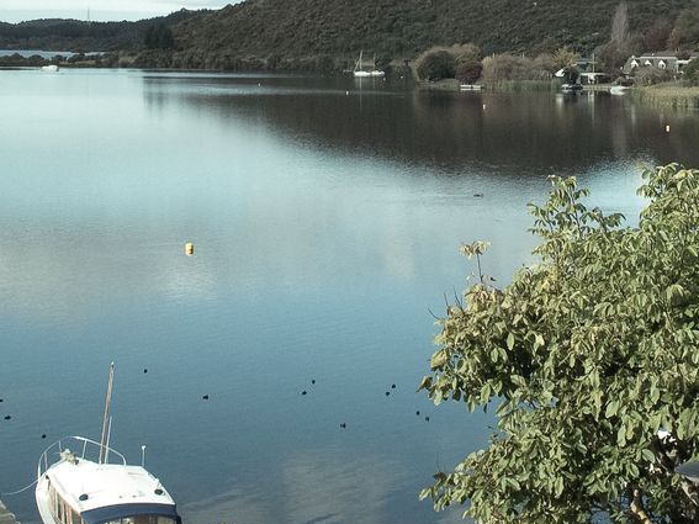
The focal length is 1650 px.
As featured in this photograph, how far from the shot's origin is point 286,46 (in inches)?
2991

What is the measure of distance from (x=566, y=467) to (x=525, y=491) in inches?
16.7

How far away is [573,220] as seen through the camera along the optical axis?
12.5 m

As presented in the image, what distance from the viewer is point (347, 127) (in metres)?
63.2

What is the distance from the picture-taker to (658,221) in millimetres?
11783

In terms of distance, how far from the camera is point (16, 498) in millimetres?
25873

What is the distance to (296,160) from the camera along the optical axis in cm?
5636

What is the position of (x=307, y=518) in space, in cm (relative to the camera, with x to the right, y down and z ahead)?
(-56, 354, 2303)

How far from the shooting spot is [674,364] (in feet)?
35.9

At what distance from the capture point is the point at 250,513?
76.8ft

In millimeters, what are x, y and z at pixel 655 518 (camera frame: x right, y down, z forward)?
(2224, 1863, 11885)

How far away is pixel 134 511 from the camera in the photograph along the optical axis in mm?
20716

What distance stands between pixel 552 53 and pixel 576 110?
3.21 metres

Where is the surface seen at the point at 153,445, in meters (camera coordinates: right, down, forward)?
(-3.10, 2.93, 26.86)
